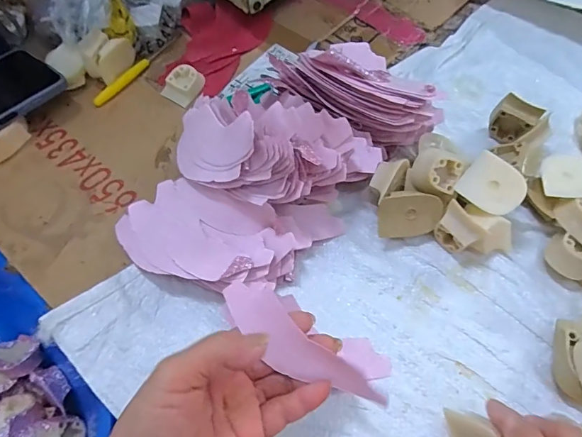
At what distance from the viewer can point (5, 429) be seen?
0.43m

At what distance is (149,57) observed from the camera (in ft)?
1.62

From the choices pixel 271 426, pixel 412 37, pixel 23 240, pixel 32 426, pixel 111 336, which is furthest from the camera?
pixel 412 37

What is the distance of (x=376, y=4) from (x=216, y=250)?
0.40 m

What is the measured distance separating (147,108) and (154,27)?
99mm

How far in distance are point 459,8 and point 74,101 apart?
484 millimetres

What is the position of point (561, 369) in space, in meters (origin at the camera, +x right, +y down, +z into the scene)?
(0.202, 0.113, 0.305)

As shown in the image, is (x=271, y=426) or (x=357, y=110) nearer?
(x=271, y=426)

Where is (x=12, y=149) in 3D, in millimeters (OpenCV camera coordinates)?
(-279, -69, 430)

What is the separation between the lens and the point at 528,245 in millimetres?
372

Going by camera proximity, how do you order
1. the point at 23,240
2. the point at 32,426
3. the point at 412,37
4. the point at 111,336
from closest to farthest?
1. the point at 111,336
2. the point at 23,240
3. the point at 32,426
4. the point at 412,37

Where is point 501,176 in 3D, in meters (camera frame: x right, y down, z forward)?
(0.175, -0.034, 0.341)

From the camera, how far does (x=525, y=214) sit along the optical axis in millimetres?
382

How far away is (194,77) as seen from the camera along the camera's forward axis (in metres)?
0.47

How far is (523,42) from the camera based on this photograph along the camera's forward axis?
50.7 cm

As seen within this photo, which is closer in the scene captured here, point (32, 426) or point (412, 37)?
point (32, 426)

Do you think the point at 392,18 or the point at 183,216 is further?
the point at 392,18

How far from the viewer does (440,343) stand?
1.104 ft

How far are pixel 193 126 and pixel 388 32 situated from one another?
286mm

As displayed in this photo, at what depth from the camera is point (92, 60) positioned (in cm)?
44.2

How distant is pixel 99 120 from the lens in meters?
0.45

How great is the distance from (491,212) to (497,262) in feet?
0.17

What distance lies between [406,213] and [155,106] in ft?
0.96
